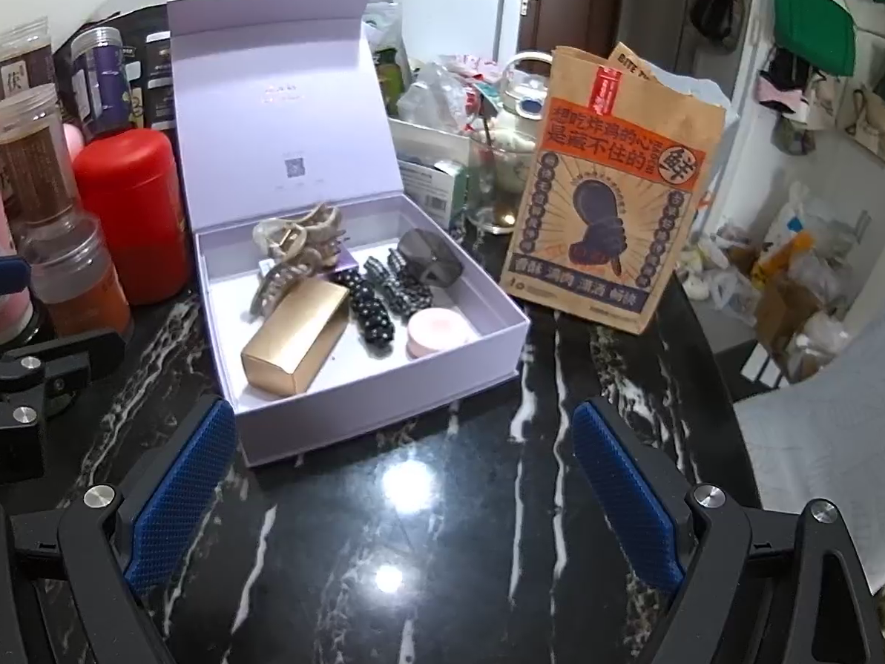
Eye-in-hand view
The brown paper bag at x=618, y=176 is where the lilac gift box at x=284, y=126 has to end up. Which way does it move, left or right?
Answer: right
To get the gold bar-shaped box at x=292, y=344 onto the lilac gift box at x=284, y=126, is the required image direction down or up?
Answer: up
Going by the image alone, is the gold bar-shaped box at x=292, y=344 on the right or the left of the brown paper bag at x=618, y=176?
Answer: left
